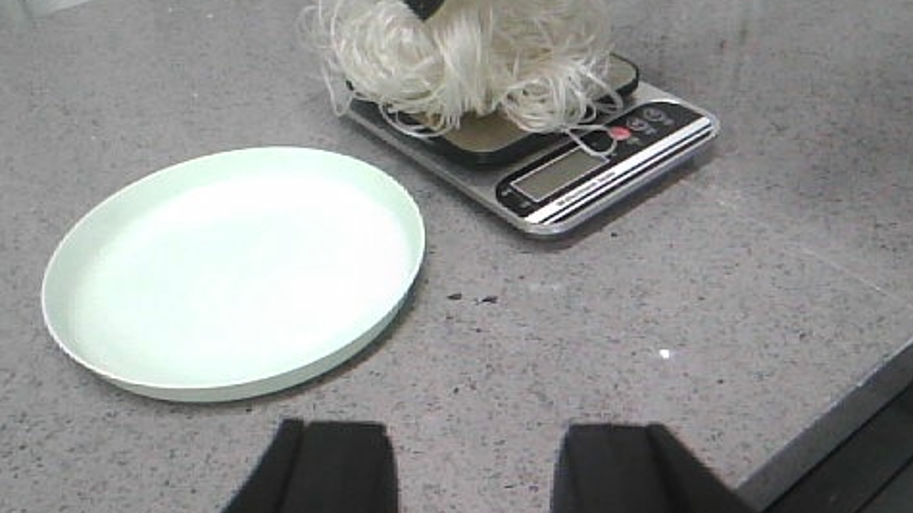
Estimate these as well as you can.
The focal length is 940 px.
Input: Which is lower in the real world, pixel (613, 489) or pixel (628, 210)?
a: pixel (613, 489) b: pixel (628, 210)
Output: b
